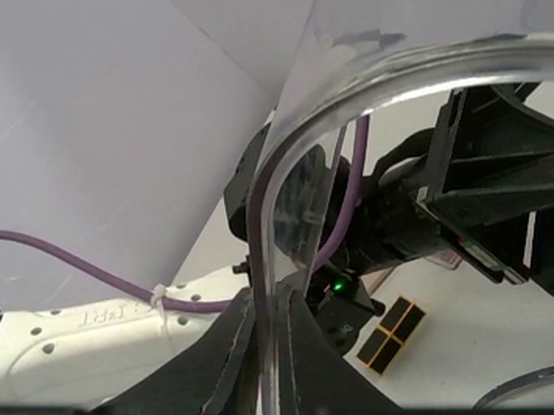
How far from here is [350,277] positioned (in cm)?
39.6

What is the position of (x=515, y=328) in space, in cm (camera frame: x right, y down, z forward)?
(19.7, 10.0, 49.2)

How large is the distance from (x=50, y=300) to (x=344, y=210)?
0.671 metres

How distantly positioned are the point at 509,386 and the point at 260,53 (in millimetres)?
710

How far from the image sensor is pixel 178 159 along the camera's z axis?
101.4 cm

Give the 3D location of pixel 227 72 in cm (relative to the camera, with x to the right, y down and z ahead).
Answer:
(-8.4, -23.3, 106.9)

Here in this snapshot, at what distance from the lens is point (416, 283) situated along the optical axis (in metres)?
0.601

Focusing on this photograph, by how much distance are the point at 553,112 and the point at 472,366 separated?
27.3 centimetres

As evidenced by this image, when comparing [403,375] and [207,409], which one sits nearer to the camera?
[207,409]

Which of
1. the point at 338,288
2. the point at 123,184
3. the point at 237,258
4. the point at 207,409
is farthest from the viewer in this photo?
the point at 123,184

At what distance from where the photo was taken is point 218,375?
93 millimetres

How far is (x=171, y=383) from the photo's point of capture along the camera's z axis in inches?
3.44

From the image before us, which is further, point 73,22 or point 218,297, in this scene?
point 73,22

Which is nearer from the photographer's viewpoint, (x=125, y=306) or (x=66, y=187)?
(x=125, y=306)

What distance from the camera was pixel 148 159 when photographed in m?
0.985

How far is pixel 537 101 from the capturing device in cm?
62.7

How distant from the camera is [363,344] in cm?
60.1

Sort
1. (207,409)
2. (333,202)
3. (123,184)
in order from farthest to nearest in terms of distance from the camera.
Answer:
1. (123,184)
2. (333,202)
3. (207,409)

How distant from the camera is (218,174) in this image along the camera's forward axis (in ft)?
3.474

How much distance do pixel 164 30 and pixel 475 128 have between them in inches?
31.07

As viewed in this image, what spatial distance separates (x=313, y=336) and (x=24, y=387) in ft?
1.062

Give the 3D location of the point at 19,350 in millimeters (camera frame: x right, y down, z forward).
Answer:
(-160, 89, 379)

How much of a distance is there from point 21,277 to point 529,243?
0.747 metres
